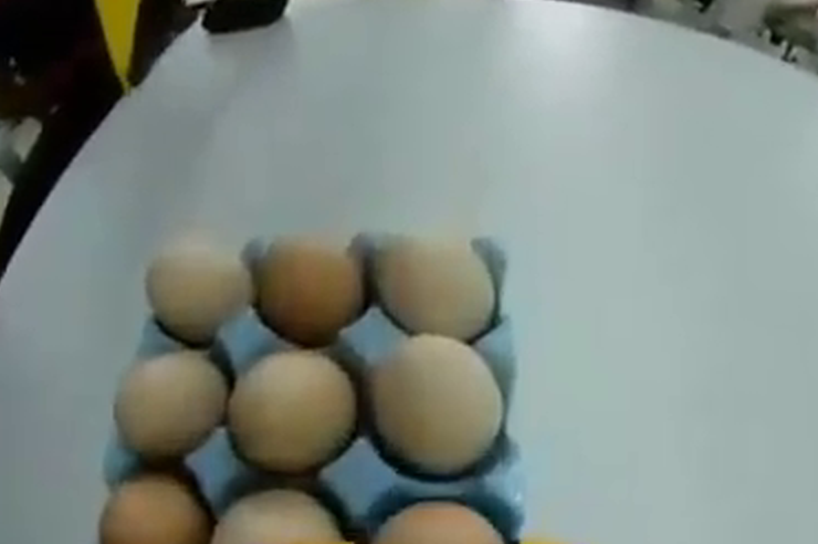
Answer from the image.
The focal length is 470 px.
Estimate depth: the tan egg at pixel [173, 394]. A rough figure will do. ~13 cm
Estimate depth: the brown egg at pixel [438, 405]. A rough figure will do. ~13 cm
Estimate depth: the egg tray at pixel [365, 487]. A rough figure will do. ~13 cm
